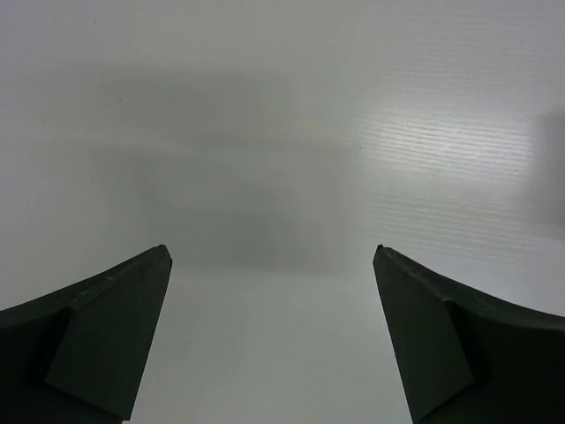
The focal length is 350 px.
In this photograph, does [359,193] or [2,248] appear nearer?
[359,193]

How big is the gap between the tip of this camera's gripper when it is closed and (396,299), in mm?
55

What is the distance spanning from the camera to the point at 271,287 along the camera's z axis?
0.875ft

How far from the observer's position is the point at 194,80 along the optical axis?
0.777 ft

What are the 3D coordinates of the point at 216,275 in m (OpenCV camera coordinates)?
(-0.054, 0.049, 0.269)

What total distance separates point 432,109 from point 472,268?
11.7 cm

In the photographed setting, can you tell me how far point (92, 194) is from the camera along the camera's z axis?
0.867 feet

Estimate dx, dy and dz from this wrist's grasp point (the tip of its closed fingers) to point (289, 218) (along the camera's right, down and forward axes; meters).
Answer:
(0.009, -0.014, 0.104)

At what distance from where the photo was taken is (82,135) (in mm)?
254

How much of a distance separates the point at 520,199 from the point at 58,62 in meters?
0.336

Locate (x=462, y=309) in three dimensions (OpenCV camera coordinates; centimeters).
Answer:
(4.1, 2.2, 7.9)

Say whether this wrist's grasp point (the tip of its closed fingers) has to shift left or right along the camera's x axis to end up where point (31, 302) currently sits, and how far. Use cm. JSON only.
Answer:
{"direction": "left", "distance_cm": 5.9}

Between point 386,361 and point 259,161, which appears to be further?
point 386,361

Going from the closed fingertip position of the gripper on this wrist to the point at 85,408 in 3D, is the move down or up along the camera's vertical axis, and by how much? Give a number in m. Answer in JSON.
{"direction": "down", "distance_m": 0.032}

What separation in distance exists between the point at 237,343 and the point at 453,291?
223 mm

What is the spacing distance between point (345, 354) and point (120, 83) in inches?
10.38

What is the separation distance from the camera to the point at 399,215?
24.4 centimetres

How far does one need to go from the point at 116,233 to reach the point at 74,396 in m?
0.205

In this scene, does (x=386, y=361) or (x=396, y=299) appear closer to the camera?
(x=396, y=299)

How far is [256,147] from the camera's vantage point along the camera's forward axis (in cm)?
24.3

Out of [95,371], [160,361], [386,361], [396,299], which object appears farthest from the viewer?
[160,361]

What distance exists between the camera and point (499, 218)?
0.238 meters

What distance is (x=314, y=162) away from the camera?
9.51 inches

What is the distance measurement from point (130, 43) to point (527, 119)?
0.269 m

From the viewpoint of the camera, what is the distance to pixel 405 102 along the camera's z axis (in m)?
0.227

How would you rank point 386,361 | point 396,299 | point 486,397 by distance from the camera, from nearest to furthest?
point 486,397, point 396,299, point 386,361

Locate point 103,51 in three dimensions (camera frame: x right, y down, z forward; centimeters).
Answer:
(-12.7, -11.2, 23.9)
